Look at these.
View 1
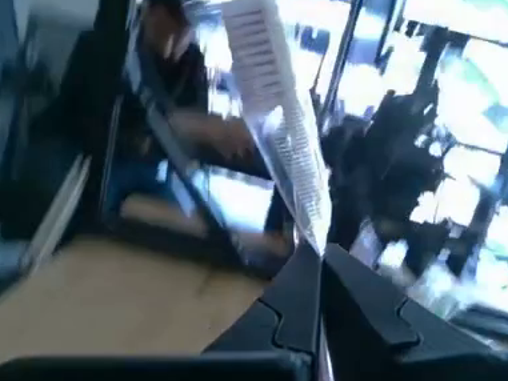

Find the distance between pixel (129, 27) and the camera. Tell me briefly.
Pixel (129, 27) is at a depth of 60.5 centimeters.
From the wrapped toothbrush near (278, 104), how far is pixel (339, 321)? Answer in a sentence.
The direct distance between the wrapped toothbrush near (278, 104) and pixel (339, 321) works out to 5.3 centimeters.
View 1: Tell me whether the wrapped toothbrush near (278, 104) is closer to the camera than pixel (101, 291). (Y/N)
Y
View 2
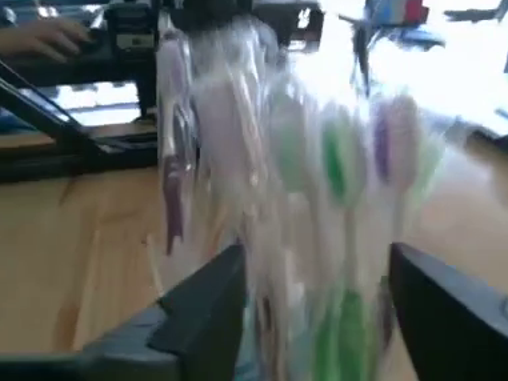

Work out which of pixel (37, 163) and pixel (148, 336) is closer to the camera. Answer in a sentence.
Weighing pixel (37, 163) against pixel (148, 336) for camera distance, the nearer is pixel (148, 336).
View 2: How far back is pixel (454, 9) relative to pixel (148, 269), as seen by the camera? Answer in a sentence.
Seen from the camera, pixel (454, 9) lies further off than pixel (148, 269) by about 193.0 centimeters.
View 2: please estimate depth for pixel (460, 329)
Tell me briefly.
Looking through the camera, pixel (460, 329) is about 7.0 centimeters away.
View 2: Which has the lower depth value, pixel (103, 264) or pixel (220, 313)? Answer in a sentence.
Of pixel (103, 264) and pixel (220, 313), the shallower in depth is pixel (220, 313).
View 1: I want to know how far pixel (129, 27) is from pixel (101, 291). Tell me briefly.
Going straight from pixel (129, 27) to pixel (101, 291) covers 35.5 centimeters.
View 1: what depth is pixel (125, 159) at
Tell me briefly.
In camera coordinates, pixel (125, 159) has a depth of 62.8 centimeters.
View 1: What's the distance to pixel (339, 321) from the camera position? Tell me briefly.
The scene depth at pixel (339, 321) is 8.2 centimeters.
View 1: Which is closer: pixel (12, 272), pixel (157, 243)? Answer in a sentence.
Measured from the camera, the closer of pixel (12, 272) and pixel (157, 243) is pixel (12, 272).
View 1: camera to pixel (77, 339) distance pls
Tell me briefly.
From the lens, pixel (77, 339) is about 42.4 centimeters away.
